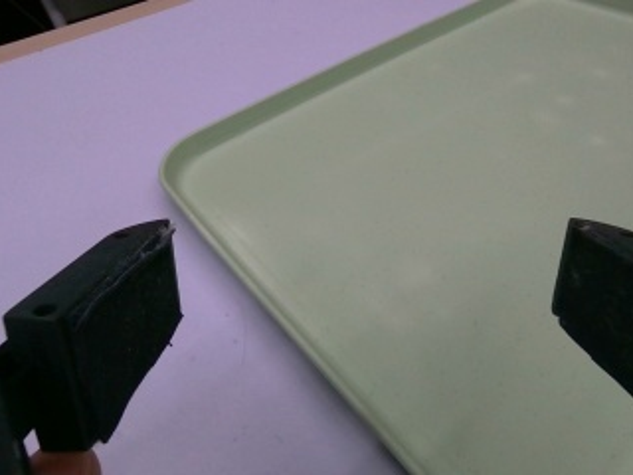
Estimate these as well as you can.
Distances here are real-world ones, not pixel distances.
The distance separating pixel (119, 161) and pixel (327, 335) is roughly 17.1 cm.
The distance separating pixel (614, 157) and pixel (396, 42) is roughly 16.4 cm.
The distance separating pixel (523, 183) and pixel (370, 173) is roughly 7.9 cm.
